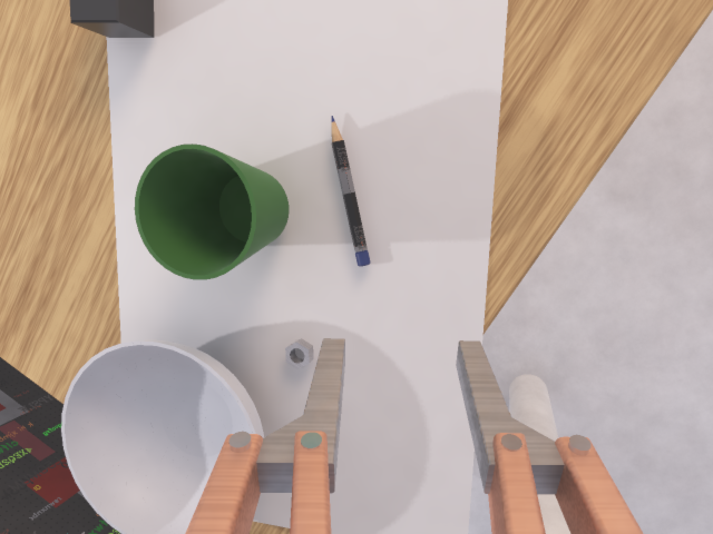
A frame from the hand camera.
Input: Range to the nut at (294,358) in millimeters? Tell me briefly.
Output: Maybe 404 millimetres.
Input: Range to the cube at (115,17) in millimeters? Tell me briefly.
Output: Maybe 362 millimetres.
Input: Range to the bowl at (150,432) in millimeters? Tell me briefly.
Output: Maybe 452 millimetres.
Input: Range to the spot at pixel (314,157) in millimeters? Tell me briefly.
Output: Maybe 380 millimetres.
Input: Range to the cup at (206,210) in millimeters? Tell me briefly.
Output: Maybe 391 millimetres.
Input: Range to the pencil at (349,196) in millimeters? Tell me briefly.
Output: Maybe 367 millimetres.
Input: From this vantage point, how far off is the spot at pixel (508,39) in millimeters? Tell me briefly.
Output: About 331 millimetres from the camera.
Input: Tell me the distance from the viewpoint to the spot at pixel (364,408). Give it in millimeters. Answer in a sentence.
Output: The depth is 400 millimetres.
